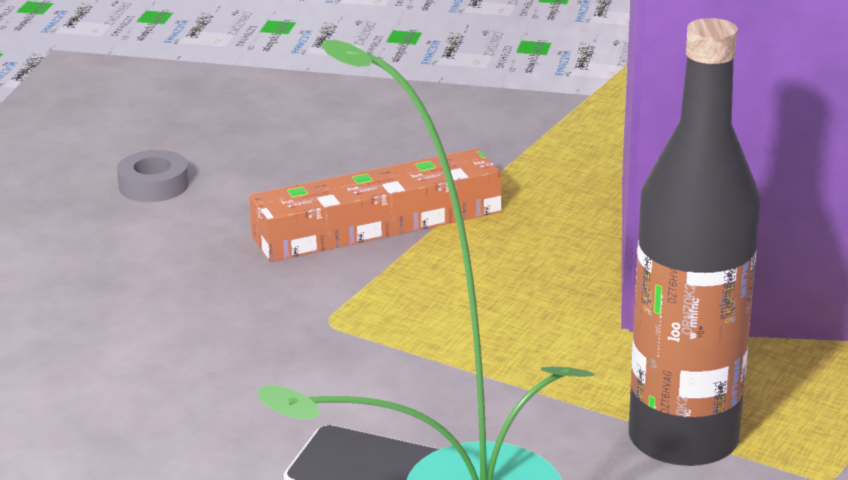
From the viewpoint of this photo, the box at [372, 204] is 152 centimetres away.
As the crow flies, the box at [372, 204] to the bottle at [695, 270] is 39 centimetres.
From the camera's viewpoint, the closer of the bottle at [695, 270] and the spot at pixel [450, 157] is the bottle at [695, 270].
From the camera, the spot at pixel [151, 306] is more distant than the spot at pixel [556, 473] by 33 centimetres.
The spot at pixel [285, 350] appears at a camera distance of 140 centimetres.
